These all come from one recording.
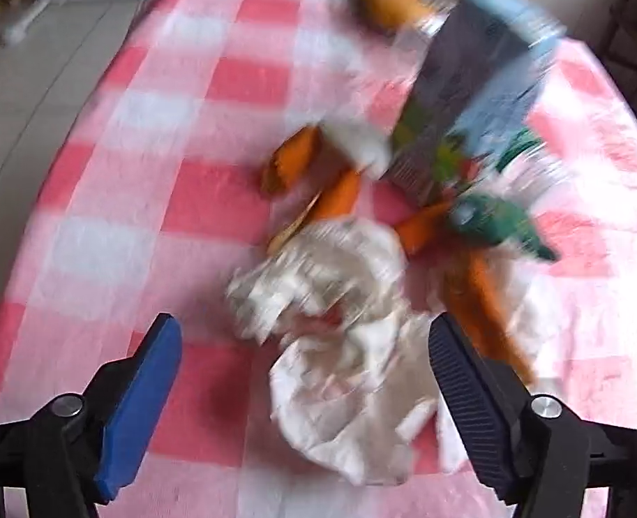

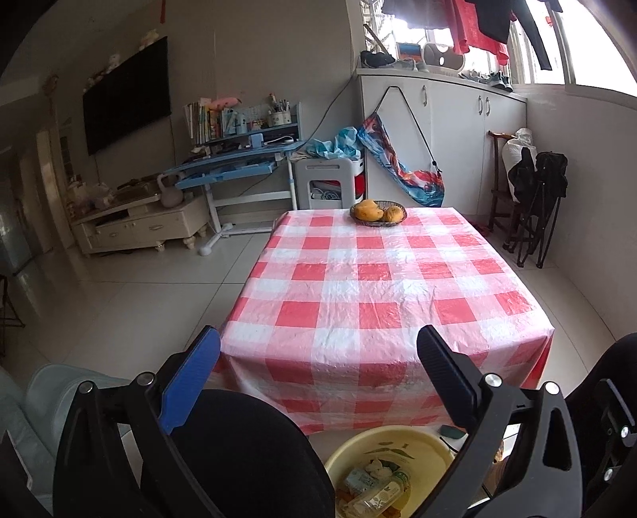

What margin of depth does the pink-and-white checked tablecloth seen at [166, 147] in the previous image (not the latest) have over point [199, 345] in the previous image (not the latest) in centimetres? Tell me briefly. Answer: Roughly 5.6 cm.
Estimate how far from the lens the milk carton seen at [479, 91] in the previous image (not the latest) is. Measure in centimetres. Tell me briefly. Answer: Somewhere near 17.7 cm.
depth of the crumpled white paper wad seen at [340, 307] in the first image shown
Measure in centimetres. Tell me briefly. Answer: Its depth is about 17.8 cm.
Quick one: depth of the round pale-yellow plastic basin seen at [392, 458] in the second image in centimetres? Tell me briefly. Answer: The depth is 38.3 cm.
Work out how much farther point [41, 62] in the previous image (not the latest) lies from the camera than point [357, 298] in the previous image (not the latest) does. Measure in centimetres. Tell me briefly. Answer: 70.1 cm.
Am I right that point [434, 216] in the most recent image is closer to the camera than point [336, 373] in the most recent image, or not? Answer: No.
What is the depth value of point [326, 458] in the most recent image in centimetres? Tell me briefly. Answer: The depth is 45.3 cm.
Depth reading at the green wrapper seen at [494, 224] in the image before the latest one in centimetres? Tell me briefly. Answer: About 20.0 cm.
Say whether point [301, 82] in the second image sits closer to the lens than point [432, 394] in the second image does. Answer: No.
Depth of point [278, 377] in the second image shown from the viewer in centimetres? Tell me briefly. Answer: The camera is 28.4 cm from point [278, 377] in the second image shown.
